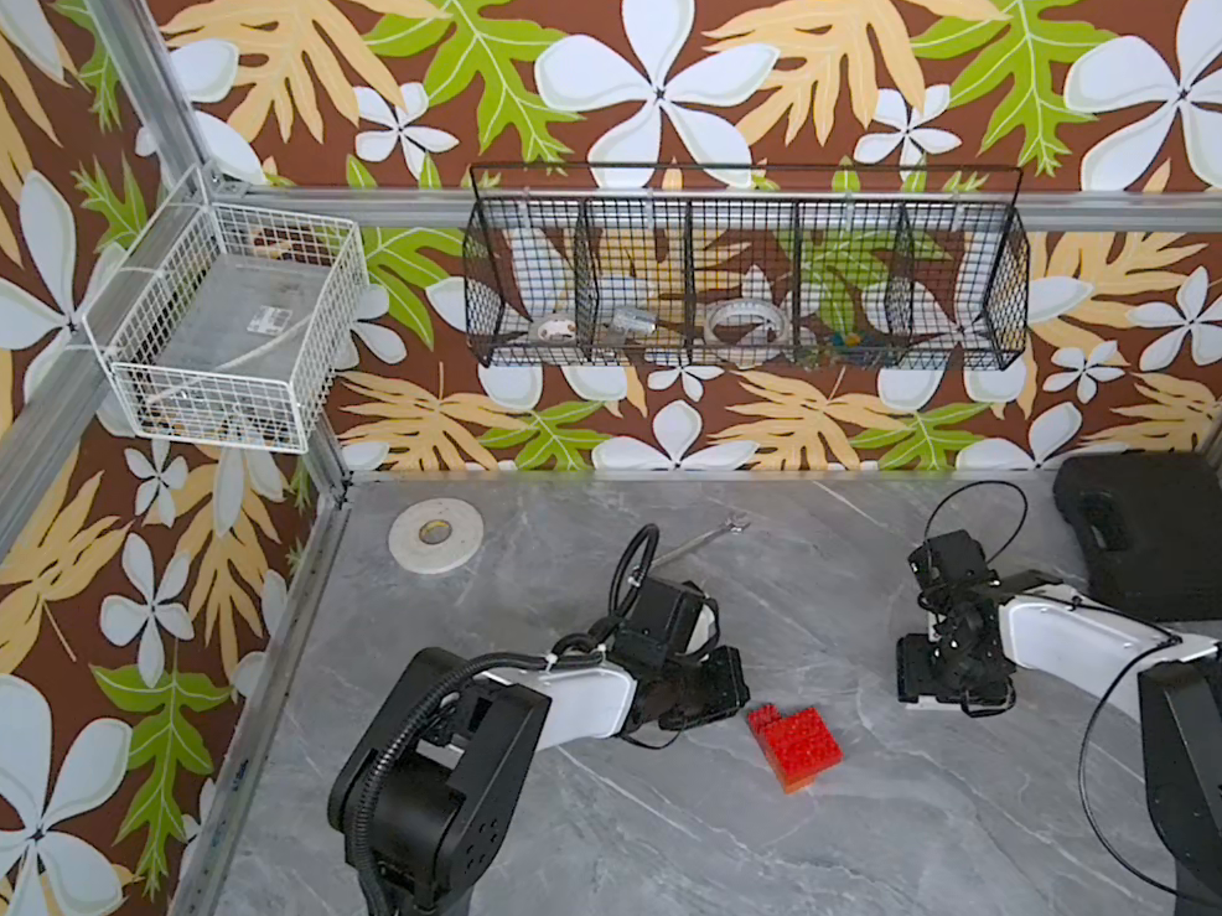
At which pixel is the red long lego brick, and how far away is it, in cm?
(797, 745), 94.3 cm
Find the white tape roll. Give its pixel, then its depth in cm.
(433, 534), 115.7 cm
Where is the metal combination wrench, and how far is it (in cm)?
(730, 526), 118.6 cm
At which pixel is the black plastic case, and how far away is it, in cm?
(1163, 536), 109.6 cm
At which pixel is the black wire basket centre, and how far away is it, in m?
(693, 265), 0.986 m
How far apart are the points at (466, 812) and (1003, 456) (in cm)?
94.2
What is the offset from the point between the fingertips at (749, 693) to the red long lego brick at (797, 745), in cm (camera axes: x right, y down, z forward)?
4.9, 4.6, -6.0
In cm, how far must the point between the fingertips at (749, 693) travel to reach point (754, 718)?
3.2
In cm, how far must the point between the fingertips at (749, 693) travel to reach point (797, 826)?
15.4
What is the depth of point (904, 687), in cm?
91.8
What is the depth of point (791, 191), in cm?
94.7
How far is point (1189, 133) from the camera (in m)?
0.909
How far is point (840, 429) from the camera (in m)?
1.209
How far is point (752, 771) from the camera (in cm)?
95.6
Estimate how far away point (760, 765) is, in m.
0.959
